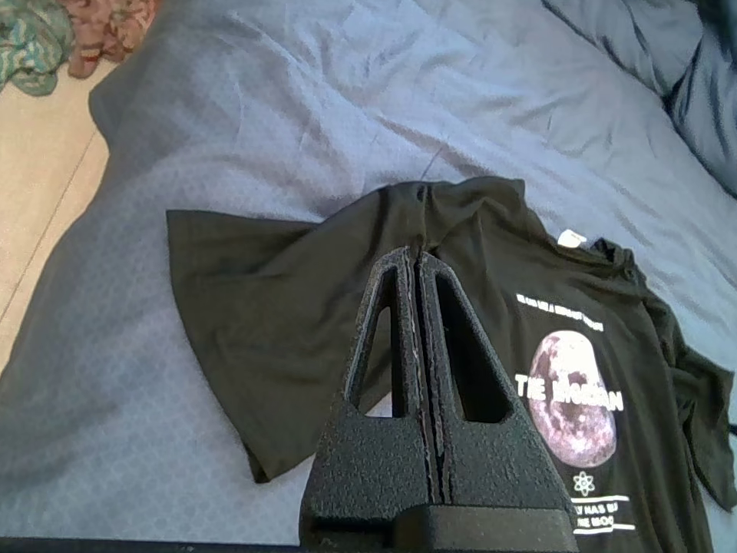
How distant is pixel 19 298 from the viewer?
81.2cm

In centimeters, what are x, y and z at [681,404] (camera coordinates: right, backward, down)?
(38.1, -60.2, 15.6)

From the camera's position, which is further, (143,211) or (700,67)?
(700,67)

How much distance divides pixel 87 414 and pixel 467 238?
0.34 metres

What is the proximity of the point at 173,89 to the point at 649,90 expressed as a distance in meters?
0.85

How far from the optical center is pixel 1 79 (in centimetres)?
86.4

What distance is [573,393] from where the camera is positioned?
1.662 feet

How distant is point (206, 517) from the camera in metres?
0.29

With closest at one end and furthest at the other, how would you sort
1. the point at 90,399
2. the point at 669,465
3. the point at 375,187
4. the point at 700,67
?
the point at 90,399 < the point at 375,187 < the point at 669,465 < the point at 700,67

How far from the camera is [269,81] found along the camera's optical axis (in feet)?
1.34

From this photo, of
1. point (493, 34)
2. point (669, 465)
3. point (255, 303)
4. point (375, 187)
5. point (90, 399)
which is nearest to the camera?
point (90, 399)

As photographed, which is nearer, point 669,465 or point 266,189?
point 266,189

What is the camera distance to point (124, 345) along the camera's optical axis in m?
0.31

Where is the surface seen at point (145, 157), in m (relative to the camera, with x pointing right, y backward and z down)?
(-0.166, -0.369, -0.088)

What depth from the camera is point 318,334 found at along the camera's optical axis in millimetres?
359

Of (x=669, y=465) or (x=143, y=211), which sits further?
(x=669, y=465)

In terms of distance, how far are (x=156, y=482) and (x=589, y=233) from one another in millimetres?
560

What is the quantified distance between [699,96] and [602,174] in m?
0.35

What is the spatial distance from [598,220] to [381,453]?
0.66 m

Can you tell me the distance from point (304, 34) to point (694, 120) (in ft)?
2.58

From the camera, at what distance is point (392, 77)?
50.9 cm

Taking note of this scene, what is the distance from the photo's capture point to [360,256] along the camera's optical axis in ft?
1.31

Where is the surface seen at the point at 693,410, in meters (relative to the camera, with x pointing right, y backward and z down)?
(0.389, -0.591, 0.161)
